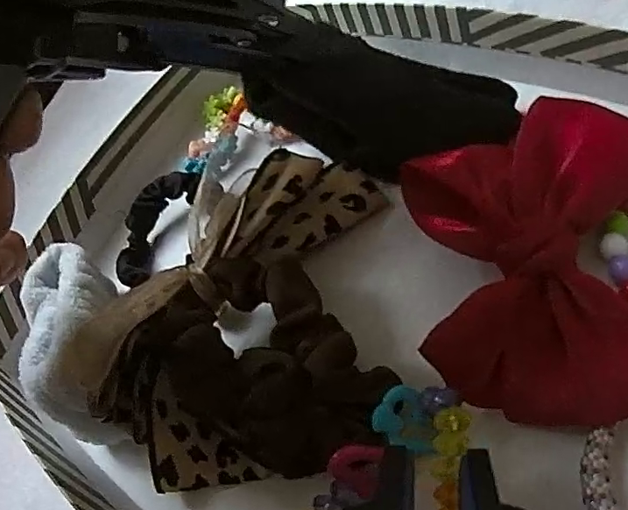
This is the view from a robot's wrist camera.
What is the depth value of the spot at (x=504, y=202)? 15.0 centimeters
Camera-wise, the spot at (x=142, y=222) or the spot at (x=67, y=109), which is closer? the spot at (x=142, y=222)
What is the distance between the camera and the spot at (x=57, y=360)? 16.4 centimeters
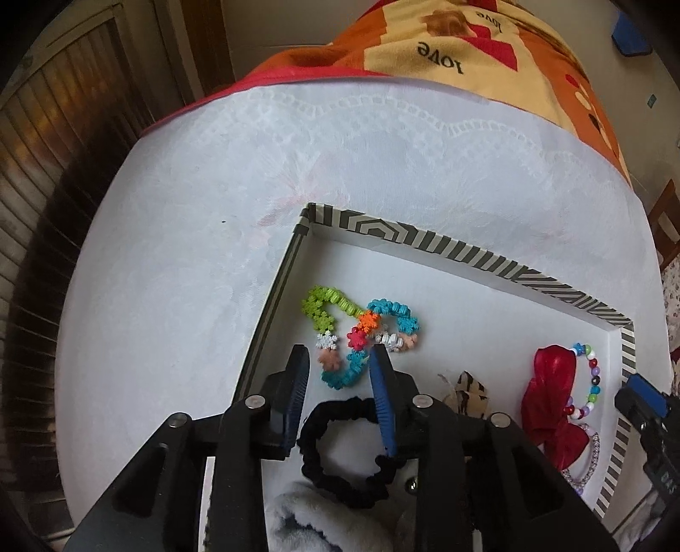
What is the depth value of the spot at (x=305, y=212)? 14.8 centimeters
What is the distance between the camera and the spot at (x=427, y=118)? 17.3 centimeters
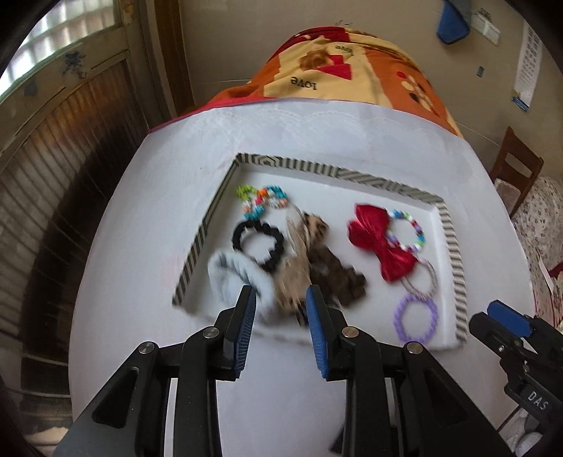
What is the depth value of the spot at (x=323, y=51)? 39.0 centimeters
What is the distance between the camera and the spot at (x=230, y=388)? 17.4 centimeters
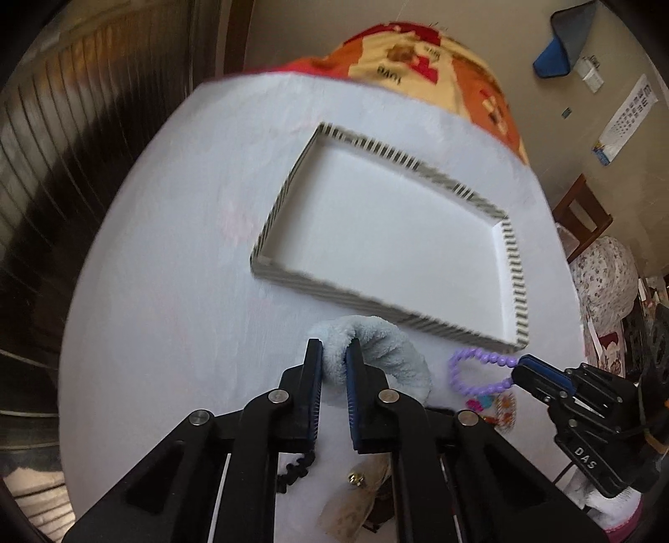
What is the depth value of the spot at (x=225, y=171)? 26.3 centimeters
What is the distance between the camera and the spot at (x=411, y=123)? 35.8 centimeters
